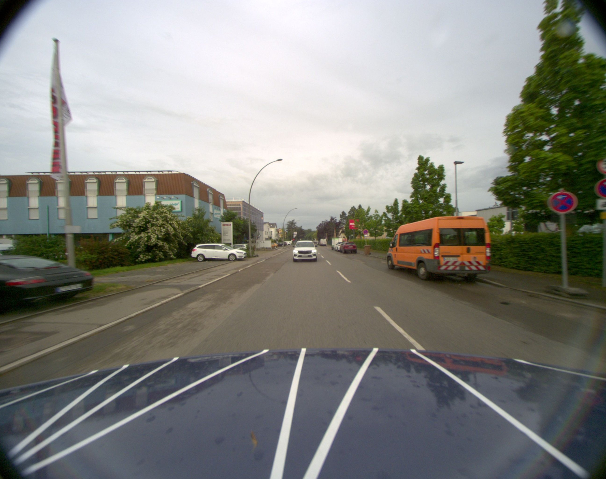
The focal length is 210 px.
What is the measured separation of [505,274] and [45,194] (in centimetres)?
4730

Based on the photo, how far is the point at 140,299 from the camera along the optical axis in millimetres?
6514

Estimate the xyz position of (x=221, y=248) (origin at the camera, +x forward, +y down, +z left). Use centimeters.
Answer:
(1909, 62, 745)

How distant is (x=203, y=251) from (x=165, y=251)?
3215 mm

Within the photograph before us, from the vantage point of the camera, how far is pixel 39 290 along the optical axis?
4759 millimetres

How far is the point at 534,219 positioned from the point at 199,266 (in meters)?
17.8

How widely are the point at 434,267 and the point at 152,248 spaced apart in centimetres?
2007

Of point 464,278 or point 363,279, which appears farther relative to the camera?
point 363,279

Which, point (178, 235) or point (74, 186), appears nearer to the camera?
point (178, 235)

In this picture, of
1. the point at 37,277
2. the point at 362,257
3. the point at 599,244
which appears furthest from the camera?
the point at 362,257

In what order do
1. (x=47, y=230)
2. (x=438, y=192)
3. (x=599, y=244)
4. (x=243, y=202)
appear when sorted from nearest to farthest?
(x=599, y=244), (x=438, y=192), (x=47, y=230), (x=243, y=202)

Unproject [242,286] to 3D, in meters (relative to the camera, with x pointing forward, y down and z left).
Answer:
(8.32, 1.74, 2.41)

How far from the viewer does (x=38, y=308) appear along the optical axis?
219 inches

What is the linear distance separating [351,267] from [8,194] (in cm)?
4465

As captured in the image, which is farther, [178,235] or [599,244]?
[178,235]

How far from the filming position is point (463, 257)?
7713mm

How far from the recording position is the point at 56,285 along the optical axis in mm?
5038

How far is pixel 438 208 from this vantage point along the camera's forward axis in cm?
1692

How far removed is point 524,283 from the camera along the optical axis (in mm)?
8180

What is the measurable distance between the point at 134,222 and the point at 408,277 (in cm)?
1934

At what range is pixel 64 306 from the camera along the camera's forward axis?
5.58 m

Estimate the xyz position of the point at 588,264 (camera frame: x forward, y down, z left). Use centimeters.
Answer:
(723, 75, -966)

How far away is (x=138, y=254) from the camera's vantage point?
17166 mm
